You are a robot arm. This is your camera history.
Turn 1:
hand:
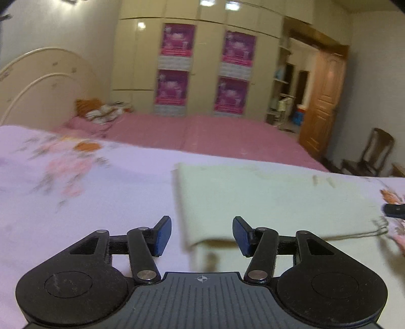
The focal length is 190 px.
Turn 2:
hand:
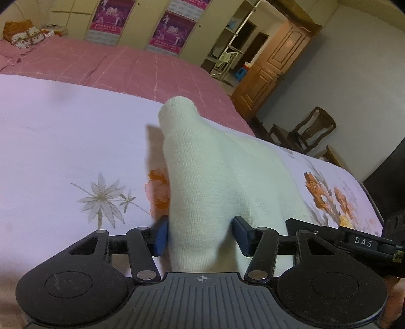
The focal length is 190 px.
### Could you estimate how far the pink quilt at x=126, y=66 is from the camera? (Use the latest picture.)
about 0.96 m

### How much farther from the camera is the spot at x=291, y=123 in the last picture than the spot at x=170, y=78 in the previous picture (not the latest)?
0.39 m

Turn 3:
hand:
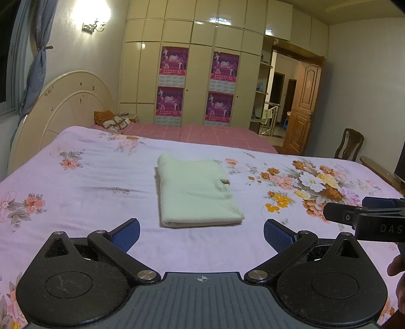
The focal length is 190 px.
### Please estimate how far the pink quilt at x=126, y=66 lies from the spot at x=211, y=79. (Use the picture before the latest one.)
about 0.83 m

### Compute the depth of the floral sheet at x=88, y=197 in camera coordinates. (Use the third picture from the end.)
about 0.20 m

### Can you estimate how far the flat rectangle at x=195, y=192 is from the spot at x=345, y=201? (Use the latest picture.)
about 0.58 m

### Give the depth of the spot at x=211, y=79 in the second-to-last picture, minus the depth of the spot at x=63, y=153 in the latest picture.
1.01 m

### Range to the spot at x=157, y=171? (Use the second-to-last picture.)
about 0.21 m

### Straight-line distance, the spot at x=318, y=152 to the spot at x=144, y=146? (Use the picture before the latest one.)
about 2.42 m

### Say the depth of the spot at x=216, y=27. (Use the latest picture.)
about 2.10 m

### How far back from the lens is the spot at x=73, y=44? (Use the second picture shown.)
about 0.99 m

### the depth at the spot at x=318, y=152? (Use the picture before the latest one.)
about 2.07 m

